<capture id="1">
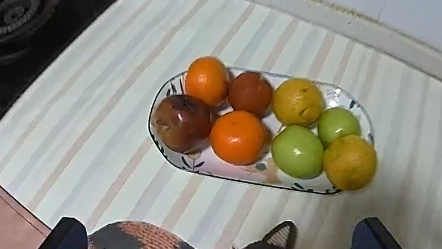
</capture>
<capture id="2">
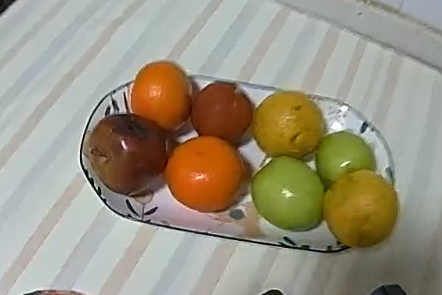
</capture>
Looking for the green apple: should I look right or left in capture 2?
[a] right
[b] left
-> a
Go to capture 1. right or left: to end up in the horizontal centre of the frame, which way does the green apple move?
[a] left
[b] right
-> a
